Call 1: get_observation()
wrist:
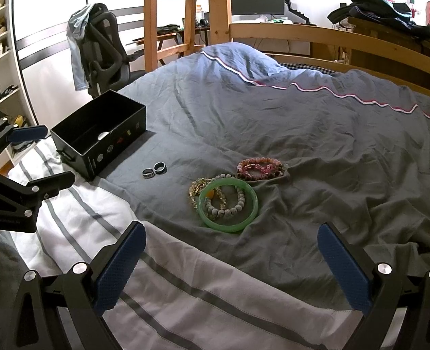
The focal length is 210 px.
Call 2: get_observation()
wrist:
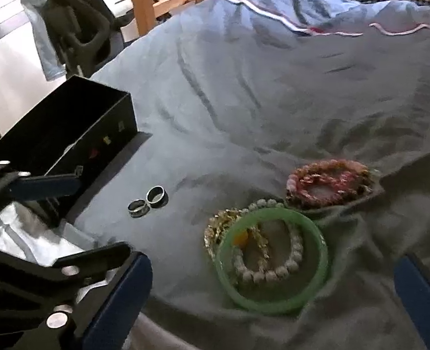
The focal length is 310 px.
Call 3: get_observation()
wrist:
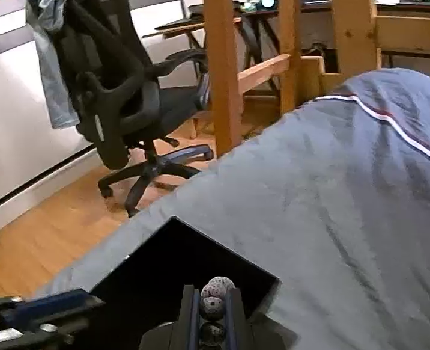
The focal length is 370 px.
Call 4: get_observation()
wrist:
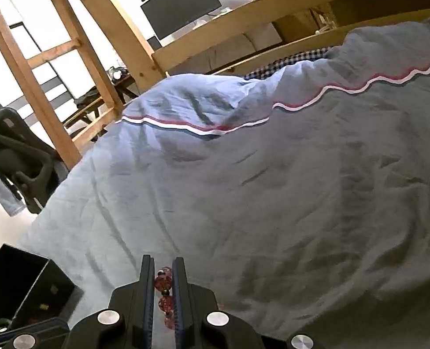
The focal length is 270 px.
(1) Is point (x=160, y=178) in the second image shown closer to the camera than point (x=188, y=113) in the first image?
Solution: yes
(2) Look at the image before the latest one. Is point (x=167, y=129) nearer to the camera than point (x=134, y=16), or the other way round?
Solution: point (x=167, y=129)
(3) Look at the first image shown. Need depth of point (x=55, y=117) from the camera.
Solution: approx. 161.6 cm
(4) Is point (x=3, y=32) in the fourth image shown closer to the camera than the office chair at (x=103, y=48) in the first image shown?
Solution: yes
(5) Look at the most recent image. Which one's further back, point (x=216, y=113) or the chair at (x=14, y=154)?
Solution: the chair at (x=14, y=154)
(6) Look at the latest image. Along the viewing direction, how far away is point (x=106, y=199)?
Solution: approx. 38.9 cm
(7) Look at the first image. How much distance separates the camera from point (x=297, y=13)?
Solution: approx. 138.8 cm
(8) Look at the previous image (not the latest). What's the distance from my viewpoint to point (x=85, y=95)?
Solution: approx. 138.2 cm
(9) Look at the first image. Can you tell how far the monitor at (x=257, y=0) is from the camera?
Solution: approx. 139.2 cm
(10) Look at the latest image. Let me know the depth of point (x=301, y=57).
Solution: approx. 62.5 cm
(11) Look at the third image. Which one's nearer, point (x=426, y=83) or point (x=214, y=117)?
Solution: point (x=426, y=83)
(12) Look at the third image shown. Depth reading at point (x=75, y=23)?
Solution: approx. 123.3 cm
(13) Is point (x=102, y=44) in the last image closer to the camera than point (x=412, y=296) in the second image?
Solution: no
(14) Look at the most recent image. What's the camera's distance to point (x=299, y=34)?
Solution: approx. 147.3 cm
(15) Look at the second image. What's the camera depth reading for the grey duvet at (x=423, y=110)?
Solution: approx. 23.2 cm
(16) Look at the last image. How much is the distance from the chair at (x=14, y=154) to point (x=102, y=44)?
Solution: approx. 137.1 cm
